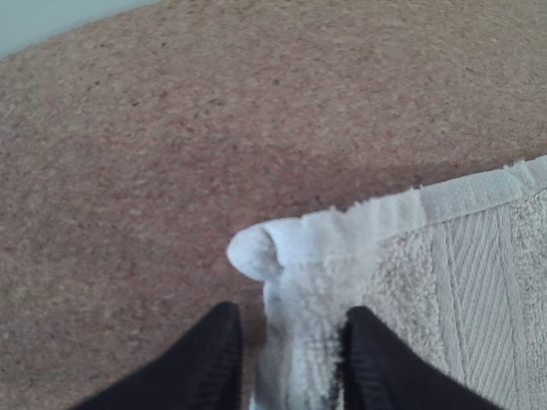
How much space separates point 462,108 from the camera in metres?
0.119

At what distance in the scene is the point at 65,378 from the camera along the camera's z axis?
0.097 meters

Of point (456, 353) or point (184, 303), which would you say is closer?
point (184, 303)

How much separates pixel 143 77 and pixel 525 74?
111mm

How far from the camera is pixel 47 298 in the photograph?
0.098 meters

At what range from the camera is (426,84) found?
0.386 feet

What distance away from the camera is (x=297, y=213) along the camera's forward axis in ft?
0.364

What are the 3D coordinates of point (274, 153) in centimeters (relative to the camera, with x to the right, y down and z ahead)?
(-0.5, -1.4, 11.0)

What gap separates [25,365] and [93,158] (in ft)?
0.186

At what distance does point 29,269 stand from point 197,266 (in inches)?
1.73

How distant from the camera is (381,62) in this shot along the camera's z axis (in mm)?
116

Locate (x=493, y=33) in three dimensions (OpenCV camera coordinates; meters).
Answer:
(0.061, -0.055, 0.123)

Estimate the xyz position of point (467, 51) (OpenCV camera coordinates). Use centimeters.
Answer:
(5.0, -4.7, 12.1)

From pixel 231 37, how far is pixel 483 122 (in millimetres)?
71

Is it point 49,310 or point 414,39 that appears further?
point 414,39

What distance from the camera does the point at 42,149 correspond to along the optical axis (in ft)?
0.330

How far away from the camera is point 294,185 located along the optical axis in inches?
4.32

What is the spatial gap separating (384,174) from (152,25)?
7.0cm

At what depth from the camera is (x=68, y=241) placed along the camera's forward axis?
0.100m

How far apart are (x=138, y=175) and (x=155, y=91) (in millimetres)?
21
